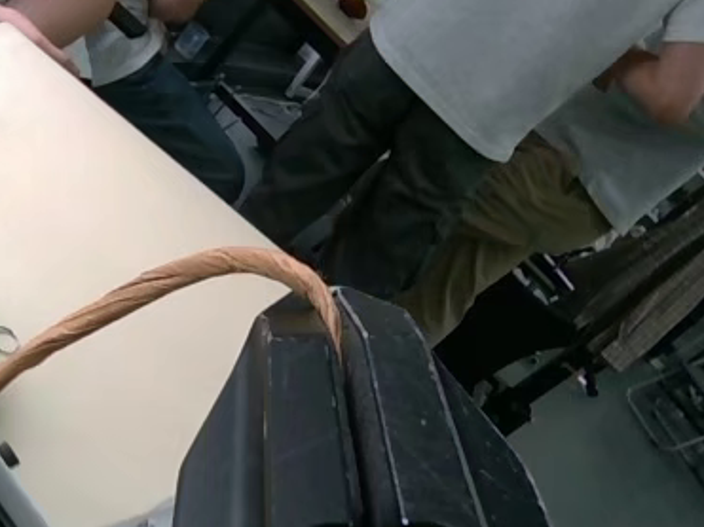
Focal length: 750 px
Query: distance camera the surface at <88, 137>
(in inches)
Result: Roughly 21.3 in
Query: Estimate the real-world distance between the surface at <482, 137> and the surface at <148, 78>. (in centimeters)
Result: Roughly 53.5 cm
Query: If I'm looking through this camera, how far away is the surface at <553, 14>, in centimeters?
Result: Roughly 105.4 cm
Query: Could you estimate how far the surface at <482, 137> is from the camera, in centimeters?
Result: Roughly 114.0 cm
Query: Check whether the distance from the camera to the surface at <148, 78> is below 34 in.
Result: No
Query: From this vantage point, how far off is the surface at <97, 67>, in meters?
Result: Roughly 1.104 m
